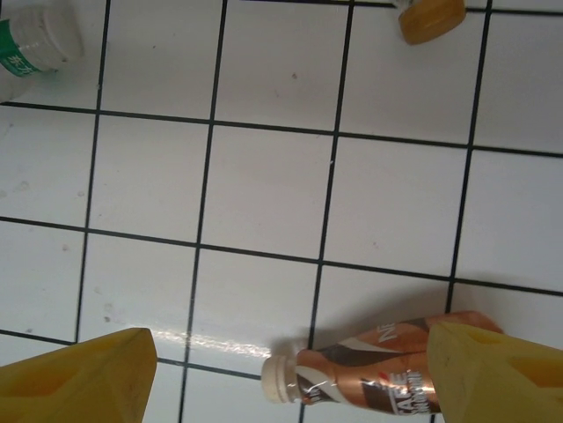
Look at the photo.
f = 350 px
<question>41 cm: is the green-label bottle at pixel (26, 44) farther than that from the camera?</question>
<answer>No</answer>
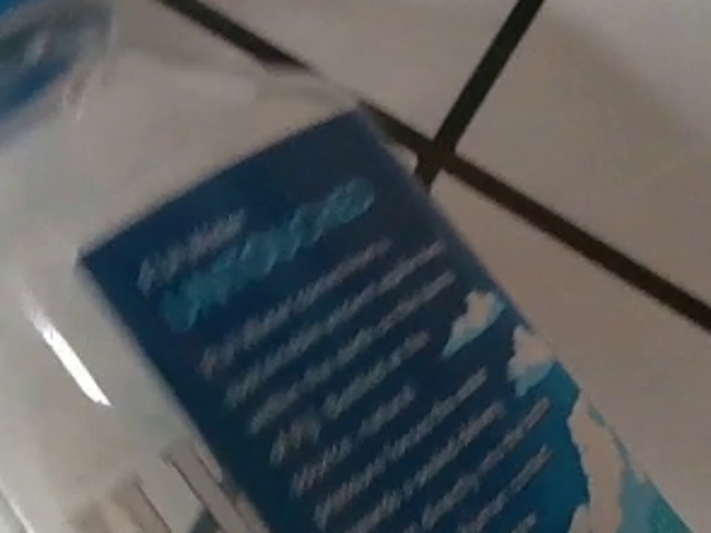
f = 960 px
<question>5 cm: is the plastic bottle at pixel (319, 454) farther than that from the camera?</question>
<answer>Yes</answer>
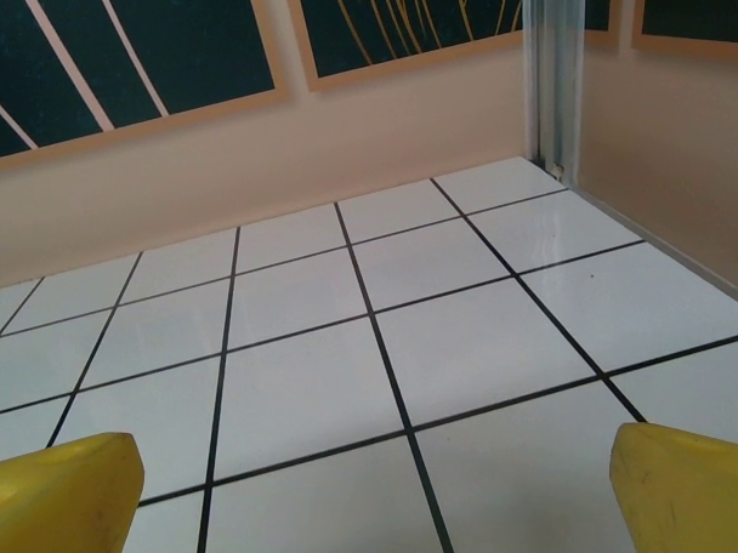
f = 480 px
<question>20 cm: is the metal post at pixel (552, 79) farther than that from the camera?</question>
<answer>Yes</answer>
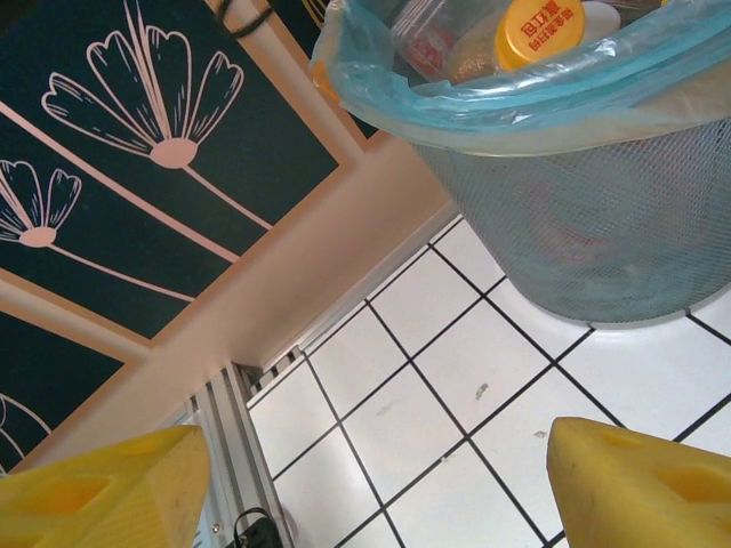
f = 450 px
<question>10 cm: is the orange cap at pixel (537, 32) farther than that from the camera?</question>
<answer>Yes</answer>
